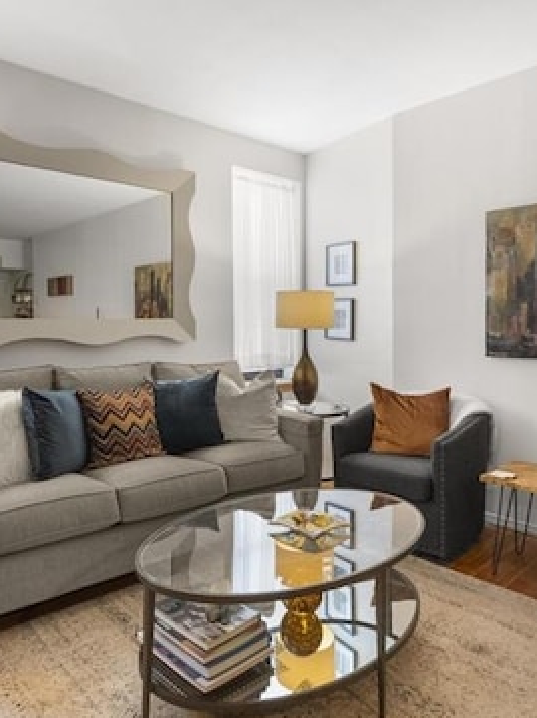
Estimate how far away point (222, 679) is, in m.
1.757
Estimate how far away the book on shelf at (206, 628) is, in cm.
185.4
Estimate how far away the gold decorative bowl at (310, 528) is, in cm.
208.2
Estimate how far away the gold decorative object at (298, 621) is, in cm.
195.7
